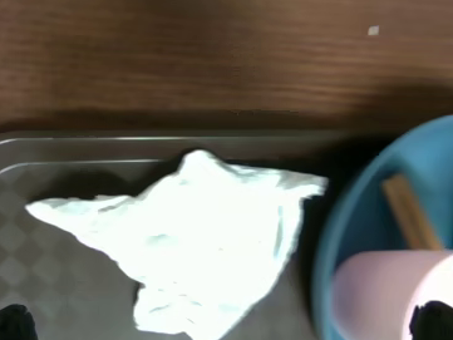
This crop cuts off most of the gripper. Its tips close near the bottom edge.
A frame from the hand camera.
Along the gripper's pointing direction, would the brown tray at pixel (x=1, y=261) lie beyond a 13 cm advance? No
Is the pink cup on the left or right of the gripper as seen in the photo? right
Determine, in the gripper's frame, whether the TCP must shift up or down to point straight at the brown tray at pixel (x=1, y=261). down
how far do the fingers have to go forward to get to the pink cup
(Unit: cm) 8.2
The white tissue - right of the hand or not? No
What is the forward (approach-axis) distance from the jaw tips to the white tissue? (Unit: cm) 11.3
